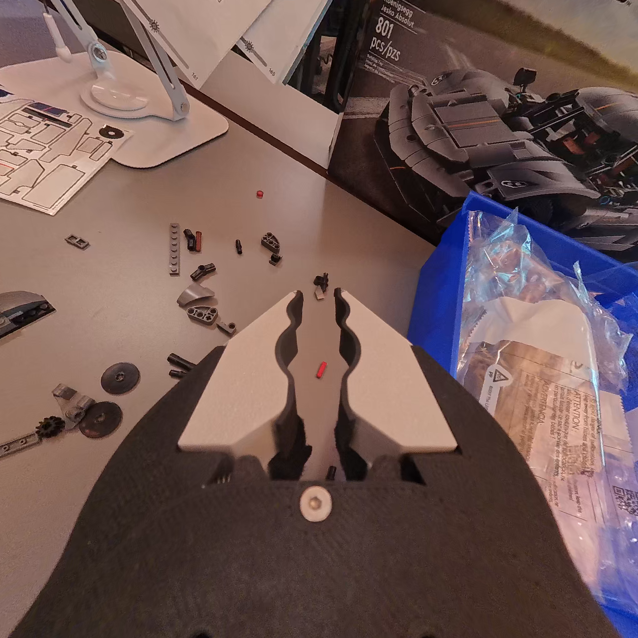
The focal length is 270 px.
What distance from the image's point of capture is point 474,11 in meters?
0.217

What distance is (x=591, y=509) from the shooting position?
0.181m

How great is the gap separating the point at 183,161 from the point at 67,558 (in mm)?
386

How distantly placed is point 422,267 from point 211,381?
1.041 ft

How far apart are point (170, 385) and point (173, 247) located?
13.6 centimetres

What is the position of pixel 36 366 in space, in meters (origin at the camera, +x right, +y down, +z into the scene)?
(-0.205, 0.034, 0.193)

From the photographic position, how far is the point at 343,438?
0.711 ft

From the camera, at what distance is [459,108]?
262 millimetres

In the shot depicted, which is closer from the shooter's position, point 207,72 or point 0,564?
point 0,564

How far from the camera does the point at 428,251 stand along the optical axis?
1.194 ft

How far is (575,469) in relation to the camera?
5.46 inches

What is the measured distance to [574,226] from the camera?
0.276m

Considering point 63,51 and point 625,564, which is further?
point 63,51

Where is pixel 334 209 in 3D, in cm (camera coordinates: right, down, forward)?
(2.1, -14.5, 35.6)

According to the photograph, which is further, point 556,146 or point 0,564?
point 556,146

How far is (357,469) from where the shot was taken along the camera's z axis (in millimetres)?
212

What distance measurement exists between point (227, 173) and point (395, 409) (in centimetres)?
36.4

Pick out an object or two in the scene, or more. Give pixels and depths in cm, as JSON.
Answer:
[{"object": "grey table", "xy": [283, 179], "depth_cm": 36.0}, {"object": "sticker sheet", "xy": [52, 159], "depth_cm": 27.7}, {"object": "blue bin", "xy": [438, 310], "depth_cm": 21.9}, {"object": "white stand", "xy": [145, 114], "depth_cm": 33.9}, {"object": "lego box", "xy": [483, 114], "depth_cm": 25.6}, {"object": "long grey plate", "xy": [174, 249], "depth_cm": 26.2}]
